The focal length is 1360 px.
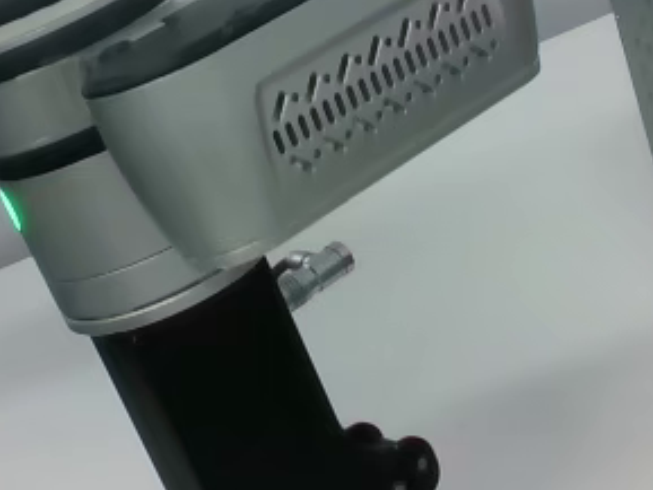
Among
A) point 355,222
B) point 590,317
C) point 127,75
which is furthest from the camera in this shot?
point 355,222

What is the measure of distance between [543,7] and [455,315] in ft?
1.096

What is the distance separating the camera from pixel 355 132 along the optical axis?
0.308 metres

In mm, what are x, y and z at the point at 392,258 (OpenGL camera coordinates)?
(30, -6, -636)

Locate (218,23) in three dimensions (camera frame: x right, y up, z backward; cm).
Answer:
(-2.3, 4.8, -29.2)

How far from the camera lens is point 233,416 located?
331 millimetres

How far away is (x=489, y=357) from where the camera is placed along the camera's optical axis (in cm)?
54.4

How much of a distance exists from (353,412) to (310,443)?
198 millimetres

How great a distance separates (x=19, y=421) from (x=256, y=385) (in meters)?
0.310

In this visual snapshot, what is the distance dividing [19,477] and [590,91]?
35.7 cm

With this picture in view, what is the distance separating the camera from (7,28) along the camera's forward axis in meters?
0.305

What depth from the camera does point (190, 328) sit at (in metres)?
0.322

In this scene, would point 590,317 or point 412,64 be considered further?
point 590,317

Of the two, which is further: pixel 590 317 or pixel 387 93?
pixel 590 317

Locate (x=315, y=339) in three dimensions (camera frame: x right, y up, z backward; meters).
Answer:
(-0.005, -0.041, -0.597)

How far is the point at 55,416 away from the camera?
60.8 centimetres

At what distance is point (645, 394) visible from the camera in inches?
19.57

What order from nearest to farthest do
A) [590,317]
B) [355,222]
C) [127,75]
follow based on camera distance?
[127,75]
[590,317]
[355,222]

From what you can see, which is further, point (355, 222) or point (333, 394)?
point (355, 222)

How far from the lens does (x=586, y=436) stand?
0.486m

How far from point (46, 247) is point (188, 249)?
3.9 cm

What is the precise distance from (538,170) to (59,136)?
1.293ft

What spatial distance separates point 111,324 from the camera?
32.2cm
